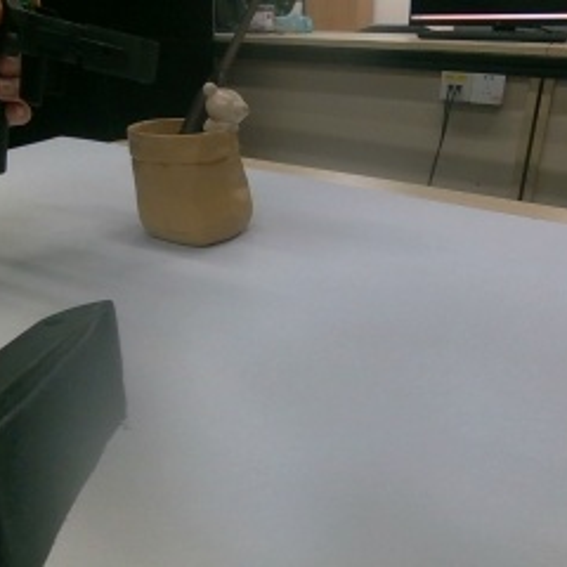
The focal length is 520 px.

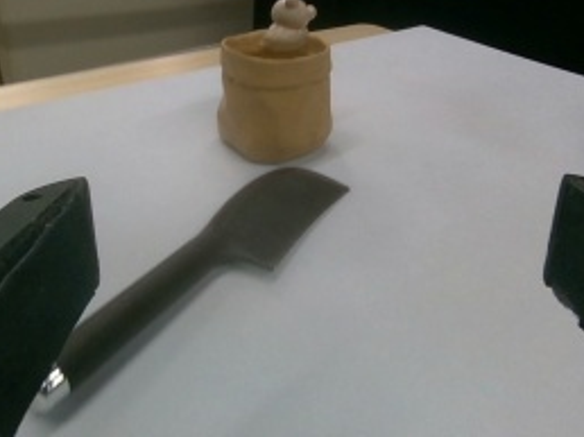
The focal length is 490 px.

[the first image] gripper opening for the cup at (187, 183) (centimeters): 7.6
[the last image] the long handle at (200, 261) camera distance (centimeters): 24.6
